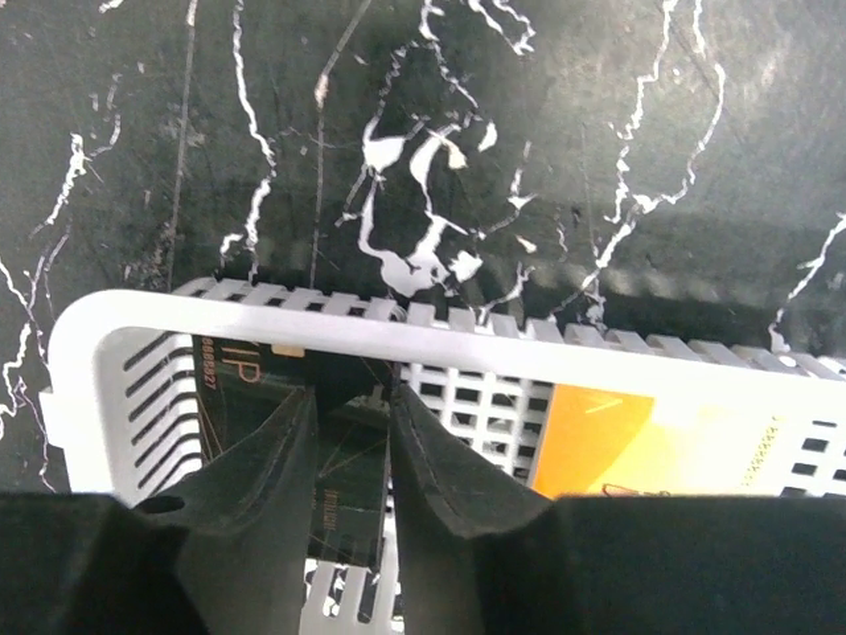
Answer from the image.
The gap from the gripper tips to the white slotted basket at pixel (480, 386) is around 0.034 metres.
